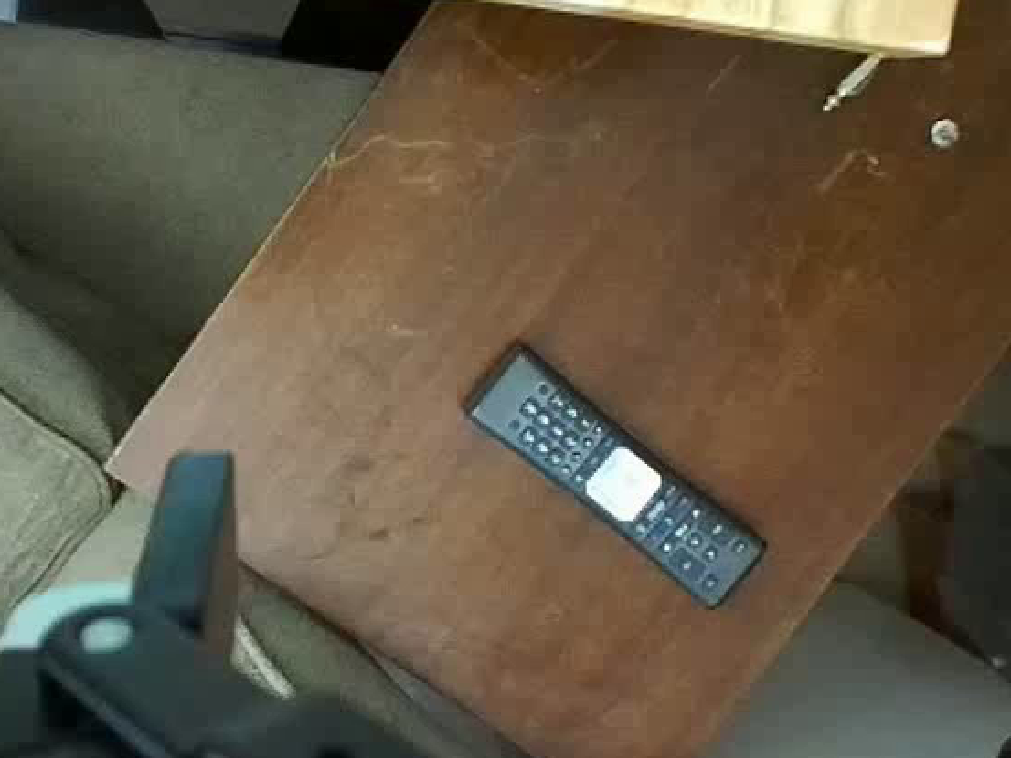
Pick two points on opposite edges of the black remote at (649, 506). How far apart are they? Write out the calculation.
Physical size: about 18.6 cm
Edges: (490, 377), (739, 578)
Size in pixels = sqrt((739 - 490)^2 + (578 - 377)^2) = 320 px
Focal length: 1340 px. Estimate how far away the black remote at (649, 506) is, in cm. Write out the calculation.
Distance from the camera = focal length * physical size / size in pixels = 1340 * 18.6 / 320 = 77.9 cm
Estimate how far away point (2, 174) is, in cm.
121.3
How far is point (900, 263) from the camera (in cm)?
77.0
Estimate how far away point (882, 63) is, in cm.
75.1
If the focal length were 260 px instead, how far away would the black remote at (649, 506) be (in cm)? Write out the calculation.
Distance from the camera = focal length * physical size / size in pixels = 260 * 18.6 / 320 = 15.1 cm
